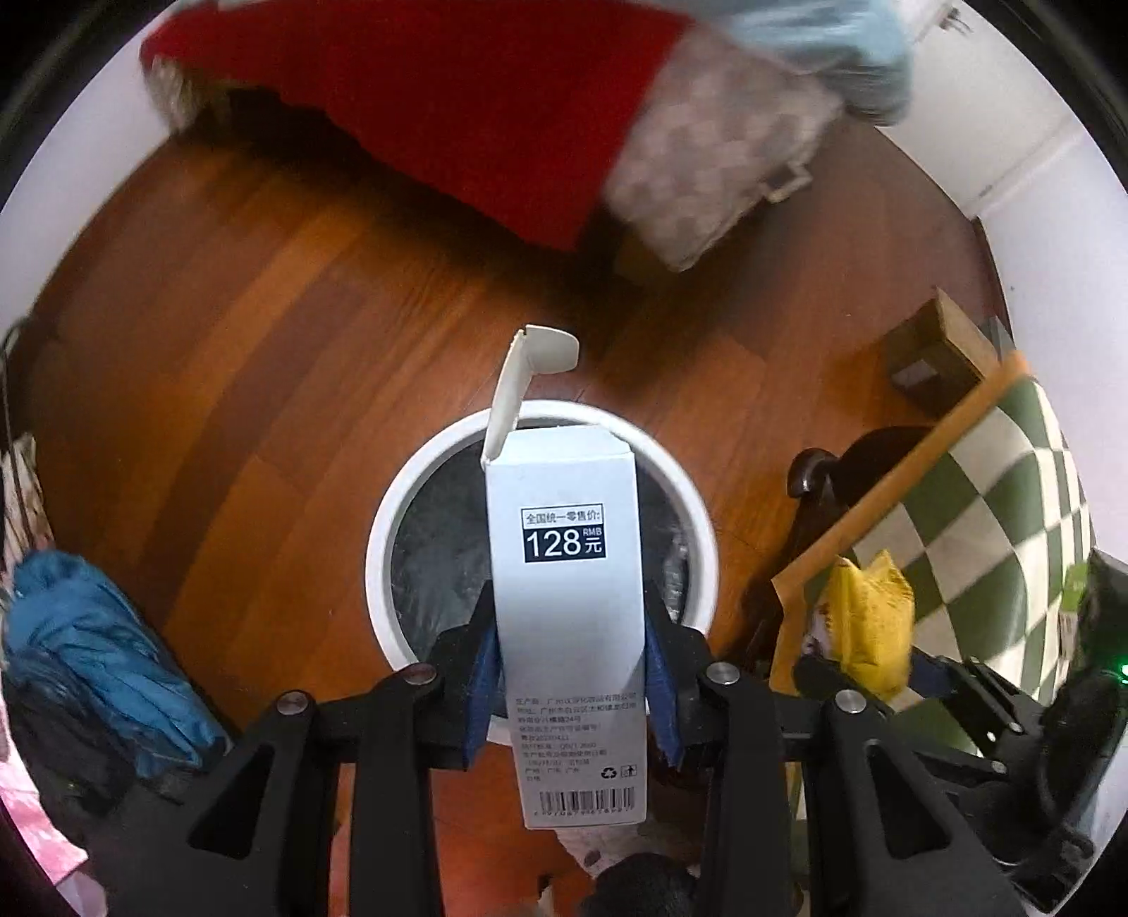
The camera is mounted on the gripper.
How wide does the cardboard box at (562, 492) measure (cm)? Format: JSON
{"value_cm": 3.3}
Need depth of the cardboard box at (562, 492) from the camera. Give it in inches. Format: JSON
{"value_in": 3.7}
